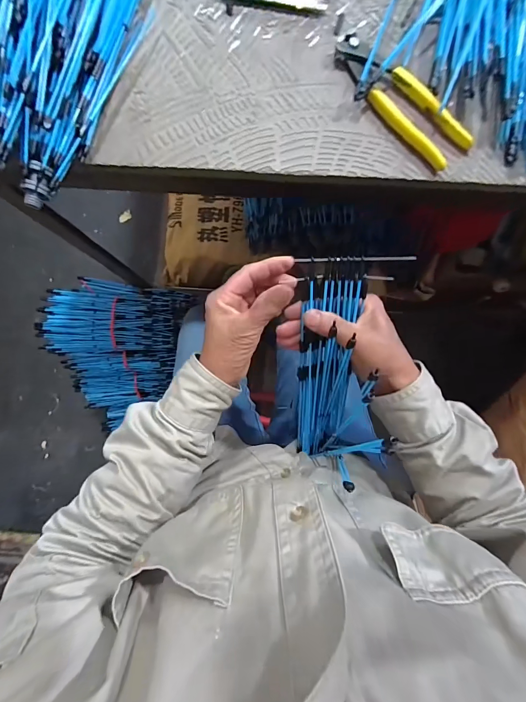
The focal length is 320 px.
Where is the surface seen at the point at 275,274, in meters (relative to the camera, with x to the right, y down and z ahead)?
(0.012, -0.071, 0.300)

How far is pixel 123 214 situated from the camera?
108.1cm

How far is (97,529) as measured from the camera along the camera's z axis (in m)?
0.27

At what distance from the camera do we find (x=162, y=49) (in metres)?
0.33

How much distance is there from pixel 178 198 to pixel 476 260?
85.0cm

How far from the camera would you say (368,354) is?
287 mm

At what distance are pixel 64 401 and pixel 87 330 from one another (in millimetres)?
489

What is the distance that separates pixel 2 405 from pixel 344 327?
4.007 ft

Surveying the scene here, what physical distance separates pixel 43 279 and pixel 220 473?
1.03 metres

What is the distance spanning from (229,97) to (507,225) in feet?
2.85

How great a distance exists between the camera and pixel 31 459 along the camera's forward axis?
1029mm

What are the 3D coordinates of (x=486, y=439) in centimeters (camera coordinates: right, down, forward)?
(20.5, 8.1, 29.3)

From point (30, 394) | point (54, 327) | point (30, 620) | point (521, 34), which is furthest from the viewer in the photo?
point (30, 394)

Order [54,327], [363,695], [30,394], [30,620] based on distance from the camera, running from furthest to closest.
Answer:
[30,394]
[54,327]
[30,620]
[363,695]

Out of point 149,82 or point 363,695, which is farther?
point 149,82

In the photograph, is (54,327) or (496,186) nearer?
(496,186)

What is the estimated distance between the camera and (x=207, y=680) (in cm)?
13.8

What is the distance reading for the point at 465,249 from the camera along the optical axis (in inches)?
34.09

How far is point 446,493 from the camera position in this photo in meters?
0.30

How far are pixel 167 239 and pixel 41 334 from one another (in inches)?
16.53

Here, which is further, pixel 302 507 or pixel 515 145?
pixel 515 145

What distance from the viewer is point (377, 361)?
0.29 m

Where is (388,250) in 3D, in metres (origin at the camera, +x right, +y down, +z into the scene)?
(0.316, -0.251, 0.801)
